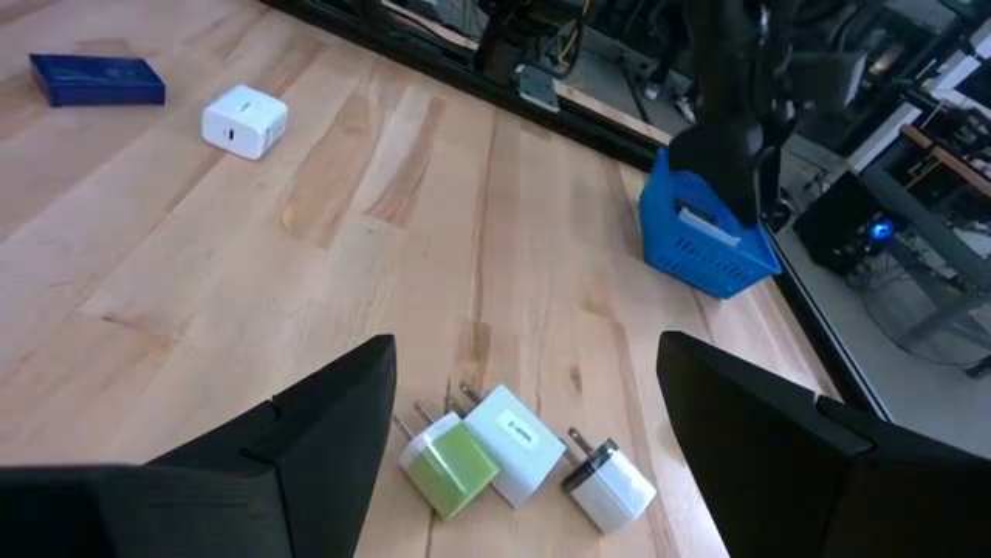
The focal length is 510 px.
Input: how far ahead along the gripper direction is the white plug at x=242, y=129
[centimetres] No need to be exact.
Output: 24 centimetres
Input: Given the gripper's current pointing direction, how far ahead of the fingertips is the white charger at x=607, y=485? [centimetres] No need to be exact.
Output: 9 centimetres
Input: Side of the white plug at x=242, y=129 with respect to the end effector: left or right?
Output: Left
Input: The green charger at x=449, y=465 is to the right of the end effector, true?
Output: No
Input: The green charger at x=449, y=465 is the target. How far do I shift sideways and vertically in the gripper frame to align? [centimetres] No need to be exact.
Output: Left by 3 centimetres, down by 10 centimetres
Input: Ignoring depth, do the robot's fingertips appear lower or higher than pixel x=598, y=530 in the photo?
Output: Higher
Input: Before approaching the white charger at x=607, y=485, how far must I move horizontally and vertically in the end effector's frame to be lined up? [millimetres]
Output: Right by 44 millimetres, down by 123 millimetres
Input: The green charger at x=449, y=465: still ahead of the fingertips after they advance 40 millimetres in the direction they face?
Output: Yes
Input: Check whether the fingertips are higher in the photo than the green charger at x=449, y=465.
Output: Yes
